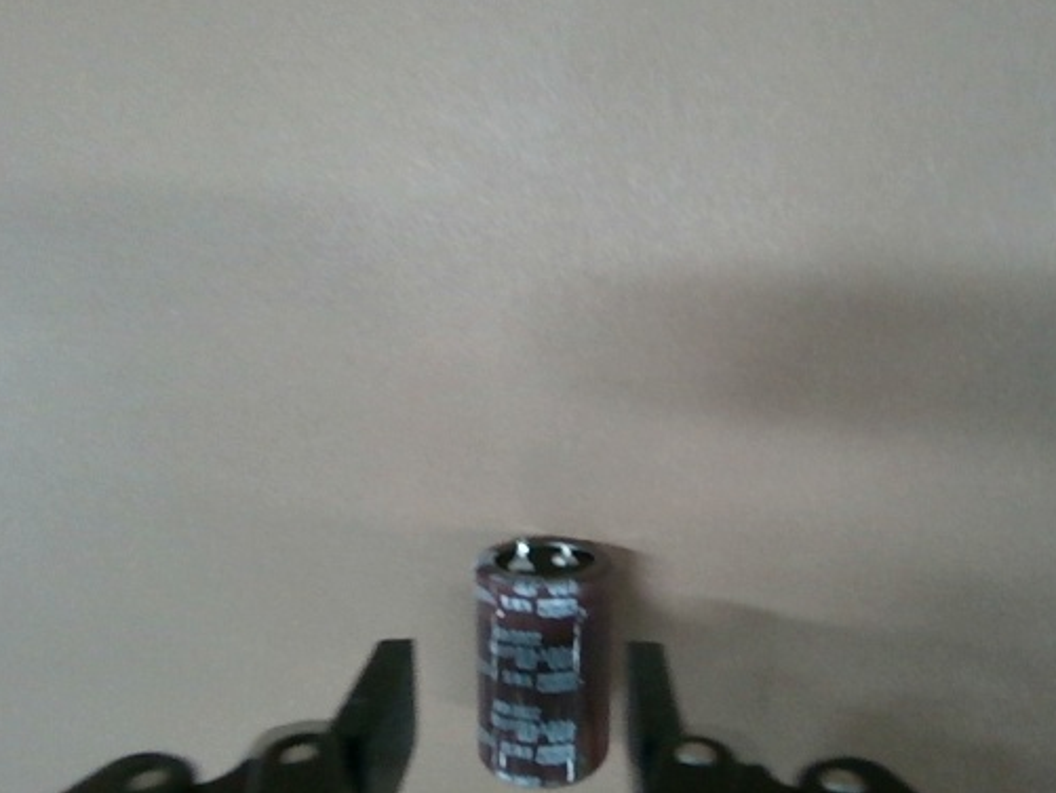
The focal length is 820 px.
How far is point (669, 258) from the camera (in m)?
0.174
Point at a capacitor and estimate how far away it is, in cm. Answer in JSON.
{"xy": [544, 587], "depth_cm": 16.4}
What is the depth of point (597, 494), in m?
0.186
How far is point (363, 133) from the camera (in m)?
0.188
